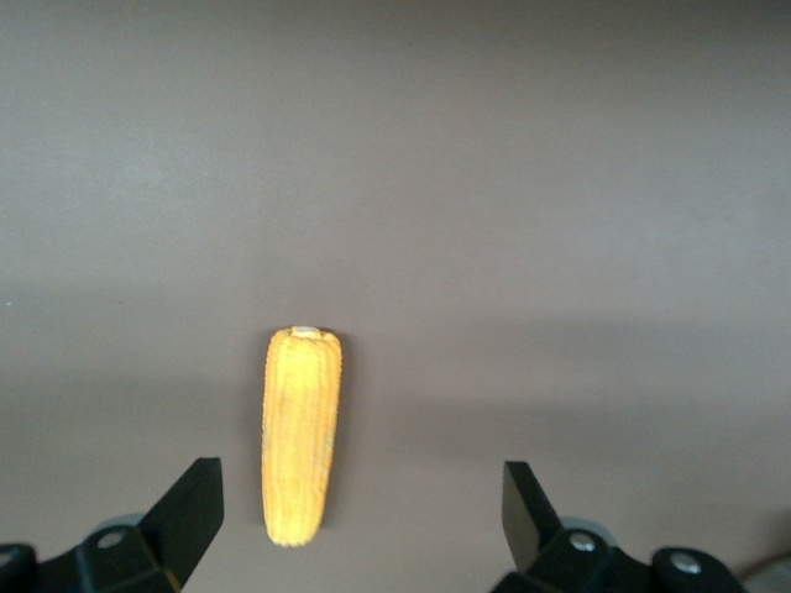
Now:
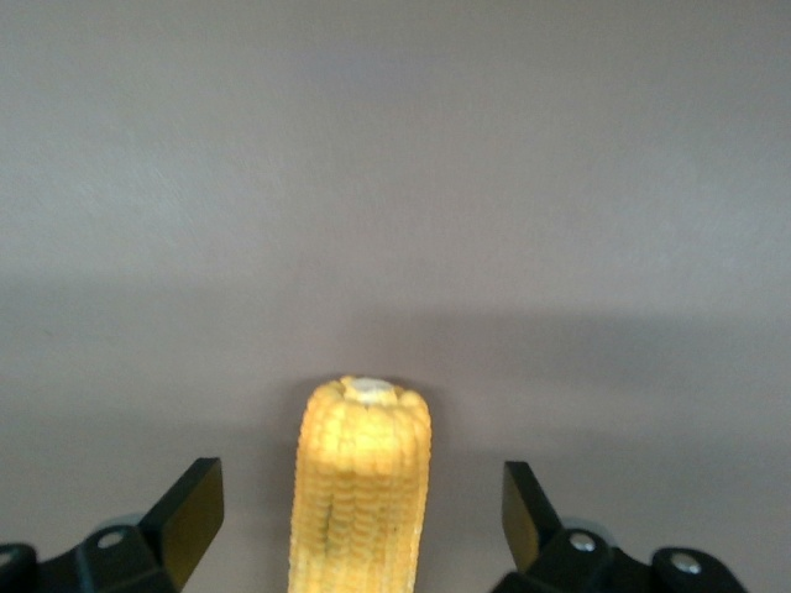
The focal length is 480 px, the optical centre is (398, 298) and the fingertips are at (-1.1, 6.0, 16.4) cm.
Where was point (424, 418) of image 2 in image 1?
[335, 347]
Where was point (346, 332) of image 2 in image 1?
[295, 301]
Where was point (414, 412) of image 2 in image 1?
[329, 343]
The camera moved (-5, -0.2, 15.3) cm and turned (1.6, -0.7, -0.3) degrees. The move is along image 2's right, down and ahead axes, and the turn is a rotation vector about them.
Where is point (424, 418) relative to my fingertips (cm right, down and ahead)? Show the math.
Same point in image 1: (335, 347)
Lens distortion: small
Without the rotation = (335, 347) rotated by (-1.6, 0.7, 0.3) degrees = (340, 360)
Parallax in x = 340 - 424 = -84 px
Pixels from centre = 340 - 398 = -58 px
Depth = (focal length * move right - pixels from centre * move ahead) / parallax = (480 * (-5) - (-58) * 15.3) / (-84) = (-2400 - (-887.4)) / (-84) = -1512.6 / (-84) = 18.0 cm
Right of the camera = (x - centre x) * depth / focal length = (424 - 398) * 18.0 / 480 = 1.0 cm
Down from the camera = (y - centre y) * depth / focal length = (418 - 298) * 18.0 / 480 = 4.5 cm
Offset = (right, down, depth) - fingertips = (1.0, 4.5, 18.0) - (-1.1, 6.0, 16.4) = (2.1, -1.5, 1.6) cm
Between the fingers? no
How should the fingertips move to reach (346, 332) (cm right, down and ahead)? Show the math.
Same point in image 1: (295, 301)
Lens distortion: small
Without the rotation = (295, 301) rotated by (-1.6, 0.7, 0.3) degrees = (301, 314)
Parallax in x = 301 - 346 = -45 px
Pixels from centre = 301 - 398 = -97 px
Depth = (focal length * move right - pixels from centre * move ahead) / parallax = (480 * (-5) - (-97) * 15.3) / (-45) = (-2400 - (-1484.1)) / (-45) = -915.9 / (-45) = 20.4 cm
Right of the camera = (x - centre x) * depth / focal length = (346 - 398) * 20.4 / 480 = -2.2 cm
Down from the camera = (y - centre y) * depth / focal length = (332 - 298) * 20.4 / 480 = 1.4 cm
Offset = (right, down, depth) - fingertips = (-2.2, 1.4, 20.4) - (-1.1, 6.0, 16.4) = (-1.1, -4.6, 4.0) cm
Between the fingers? no
